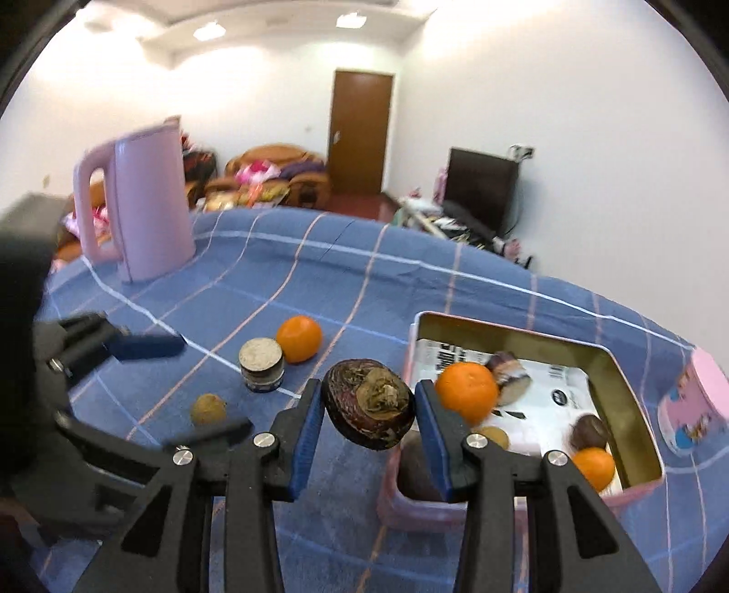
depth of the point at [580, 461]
~12.8 centimetres.

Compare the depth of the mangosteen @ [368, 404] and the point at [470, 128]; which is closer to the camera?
The mangosteen @ [368, 404].

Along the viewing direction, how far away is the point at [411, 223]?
~210.6 centimetres.

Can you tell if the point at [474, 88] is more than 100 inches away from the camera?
No.

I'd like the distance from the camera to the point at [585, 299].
~24.8 centimetres.

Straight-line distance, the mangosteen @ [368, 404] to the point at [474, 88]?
~242.0 centimetres.

